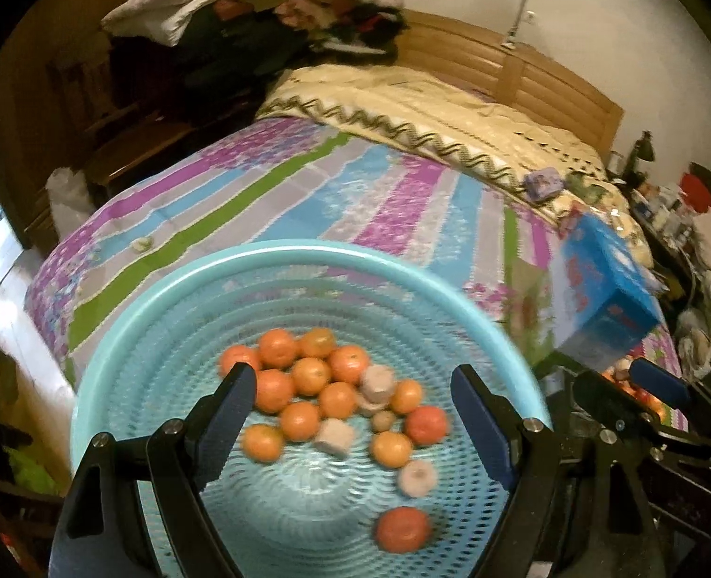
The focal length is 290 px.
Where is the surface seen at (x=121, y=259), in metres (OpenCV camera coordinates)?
(-0.336, -0.043, 0.312)

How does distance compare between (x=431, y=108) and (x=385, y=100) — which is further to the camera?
(x=431, y=108)

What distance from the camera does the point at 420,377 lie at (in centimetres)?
28.6

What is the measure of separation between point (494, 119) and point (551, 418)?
123.0 cm

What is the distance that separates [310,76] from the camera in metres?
0.853

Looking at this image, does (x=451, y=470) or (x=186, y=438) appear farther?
(x=451, y=470)

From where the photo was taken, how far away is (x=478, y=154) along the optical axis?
0.662 meters

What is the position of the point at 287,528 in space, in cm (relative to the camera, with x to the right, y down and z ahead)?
(-5.8, 20.3, 17.7)

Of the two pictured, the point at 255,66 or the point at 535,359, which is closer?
the point at 535,359

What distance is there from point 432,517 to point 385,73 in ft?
4.943

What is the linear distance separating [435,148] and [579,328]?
0.617m

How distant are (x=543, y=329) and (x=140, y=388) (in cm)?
41.8

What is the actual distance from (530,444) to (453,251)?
43.1cm

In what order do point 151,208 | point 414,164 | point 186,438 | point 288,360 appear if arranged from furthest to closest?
point 414,164 > point 151,208 > point 288,360 > point 186,438

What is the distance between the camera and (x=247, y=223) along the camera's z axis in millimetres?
408

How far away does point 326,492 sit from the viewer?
0.207m

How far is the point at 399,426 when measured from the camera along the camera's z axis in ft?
0.849

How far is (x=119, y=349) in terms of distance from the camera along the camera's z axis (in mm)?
156

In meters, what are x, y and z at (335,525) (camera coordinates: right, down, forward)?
(-0.017, 0.203, 0.187)

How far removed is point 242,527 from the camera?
0.549ft

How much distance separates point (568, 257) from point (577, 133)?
1565mm

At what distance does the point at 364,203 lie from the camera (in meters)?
0.503

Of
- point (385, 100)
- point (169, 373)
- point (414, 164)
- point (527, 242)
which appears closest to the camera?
point (169, 373)
